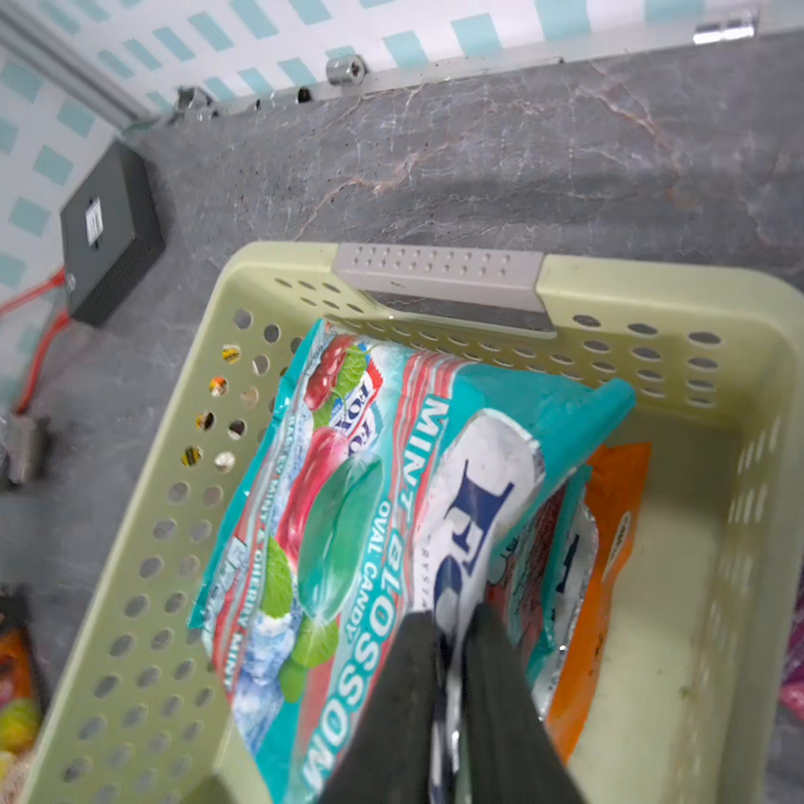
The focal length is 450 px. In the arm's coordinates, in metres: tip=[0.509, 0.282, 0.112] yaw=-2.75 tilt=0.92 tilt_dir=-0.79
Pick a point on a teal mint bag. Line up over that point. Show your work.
Teal mint bag: pixel (330, 501)
Where the gripper would land: (559, 615)
Error right in the image: about -0.050 m
Error up in the image: about 0.033 m
Image right, in the arm's axes = (cos(yaw), sin(yaw)) = (cos(-2.75), sin(-2.75)) = (-0.924, -0.382)
Image up, in the arm's axes = (-sin(yaw), cos(yaw)) = (0.382, -0.924)
Move = error right * image right + error up * image up = -0.050 * (-0.924, -0.382) + 0.033 * (0.382, -0.924) = (0.059, -0.011) m
Target = tip + move = (0.509, 0.282) + (0.059, -0.011) = (0.568, 0.271) m
Distance to move = sqrt(0.059^2 + (-0.011)^2) = 0.060 m
Lined up before moving (within 0.02 m)? 0.060 >= 0.02, so no
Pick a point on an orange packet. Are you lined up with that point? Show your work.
Orange packet: pixel (627, 501)
Where the gripper would land: (559, 615)
Error right in the image: about 0.030 m
Error up in the image: about 0.037 m
Image right, in the arm's axes = (cos(yaw), sin(yaw)) = (cos(-2.75), sin(-2.75)) = (-0.924, -0.382)
Image up, in the arm's axes = (-sin(yaw), cos(yaw)) = (0.382, -0.924)
Move = error right * image right + error up * image up = 0.030 * (-0.924, -0.382) + 0.037 * (0.382, -0.924) = (-0.014, -0.046) m
Target = tip + move = (0.509, 0.282) + (-0.014, -0.046) = (0.495, 0.236) m
Distance to move = sqrt((-0.014)^2 + (-0.046)^2) = 0.048 m
Lined up (within 0.02 m)? 0.048 >= 0.02, so no
